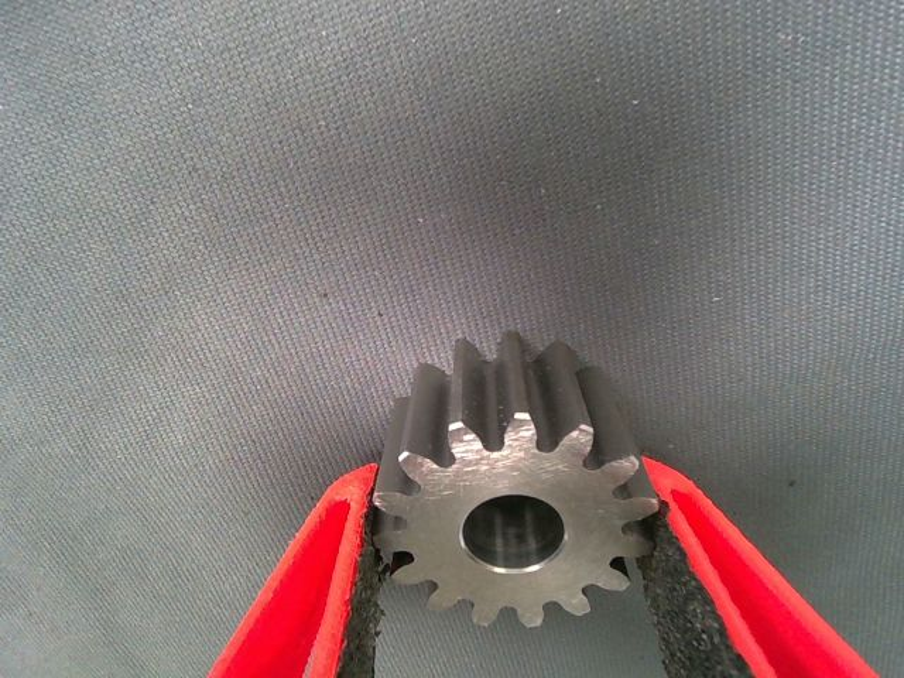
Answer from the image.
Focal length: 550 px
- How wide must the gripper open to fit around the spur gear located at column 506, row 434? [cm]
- About 3.9 cm.
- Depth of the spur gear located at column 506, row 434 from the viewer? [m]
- About 0.070 m.
